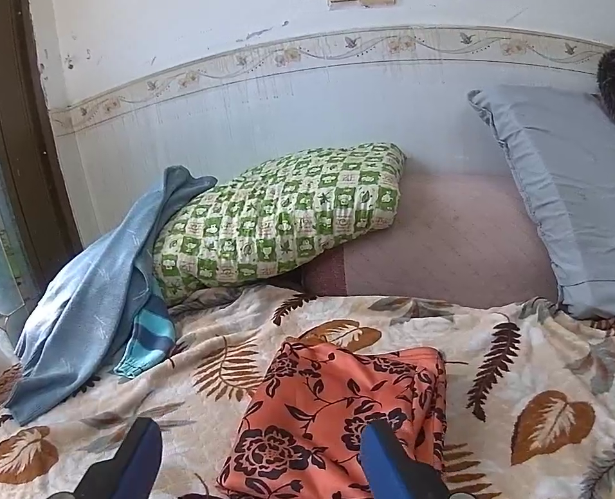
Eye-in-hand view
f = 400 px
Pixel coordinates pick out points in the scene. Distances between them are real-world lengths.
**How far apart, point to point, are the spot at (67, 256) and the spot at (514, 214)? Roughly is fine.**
1331 mm

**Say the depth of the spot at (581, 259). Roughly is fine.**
566 mm

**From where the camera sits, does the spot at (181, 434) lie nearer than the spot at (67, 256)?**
yes

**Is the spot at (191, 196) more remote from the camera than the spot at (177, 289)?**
yes

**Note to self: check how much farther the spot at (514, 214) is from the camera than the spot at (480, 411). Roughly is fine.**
275 mm

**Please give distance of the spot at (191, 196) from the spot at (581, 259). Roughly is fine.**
806 mm

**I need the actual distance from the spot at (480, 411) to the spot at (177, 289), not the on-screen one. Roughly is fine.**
585 mm

